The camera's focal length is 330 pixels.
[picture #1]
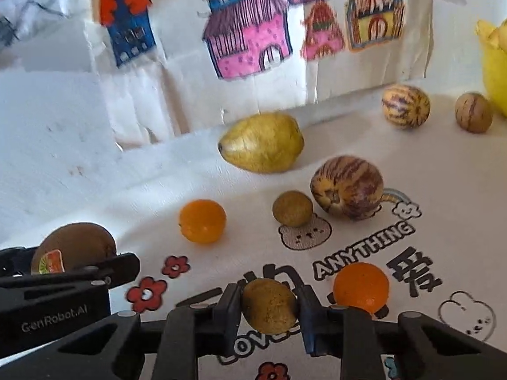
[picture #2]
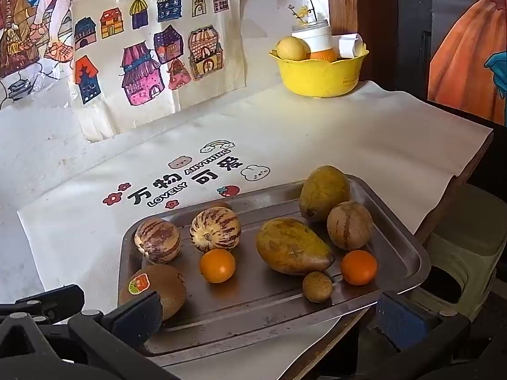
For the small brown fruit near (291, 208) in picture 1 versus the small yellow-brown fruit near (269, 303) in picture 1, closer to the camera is the small yellow-brown fruit.
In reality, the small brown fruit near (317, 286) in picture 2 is three centimetres wide.
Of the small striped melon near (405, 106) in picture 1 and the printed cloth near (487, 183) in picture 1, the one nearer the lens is the printed cloth.
